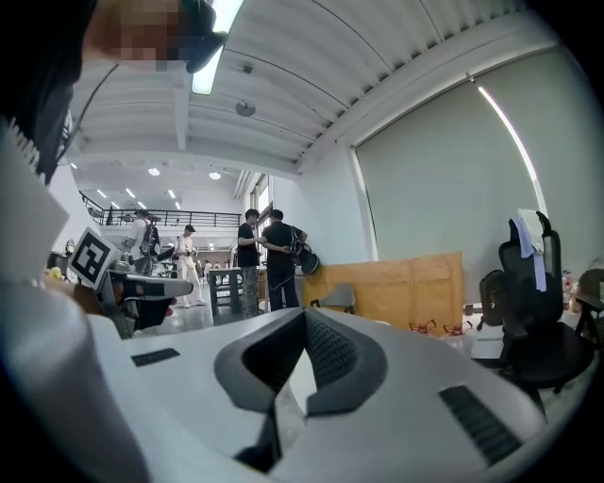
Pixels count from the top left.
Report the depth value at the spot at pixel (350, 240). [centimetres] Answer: 165.3 cm.
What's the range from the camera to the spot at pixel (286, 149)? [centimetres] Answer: Estimated at 222.4 cm.
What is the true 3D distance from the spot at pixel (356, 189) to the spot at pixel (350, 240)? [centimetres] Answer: roughly 61.6 cm
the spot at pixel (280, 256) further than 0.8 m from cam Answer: yes
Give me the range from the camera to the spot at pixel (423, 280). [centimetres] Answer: It's 93.5 cm away.
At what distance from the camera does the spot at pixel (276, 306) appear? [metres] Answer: I'd say 1.781 m.
